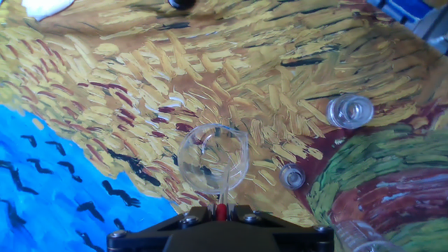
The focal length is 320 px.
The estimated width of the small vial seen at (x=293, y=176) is 4 cm.
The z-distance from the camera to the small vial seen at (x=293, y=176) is 47 cm.
